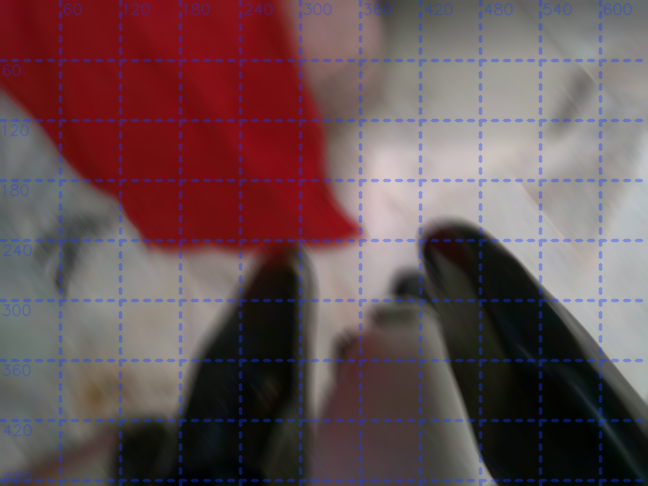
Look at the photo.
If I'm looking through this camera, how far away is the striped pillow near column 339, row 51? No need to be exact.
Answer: About 0.47 m
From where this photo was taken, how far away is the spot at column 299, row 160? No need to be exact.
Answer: About 0.48 m
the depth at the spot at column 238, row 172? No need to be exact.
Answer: About 0.46 m
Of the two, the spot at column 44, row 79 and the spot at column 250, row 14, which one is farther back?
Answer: The spot at column 44, row 79
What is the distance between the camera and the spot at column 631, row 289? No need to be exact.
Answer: About 0.57 m
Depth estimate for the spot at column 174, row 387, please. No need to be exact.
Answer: About 0.73 m
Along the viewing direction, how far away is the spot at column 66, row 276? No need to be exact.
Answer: About 0.79 m
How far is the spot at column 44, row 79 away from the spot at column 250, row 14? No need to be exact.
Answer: About 0.22 m
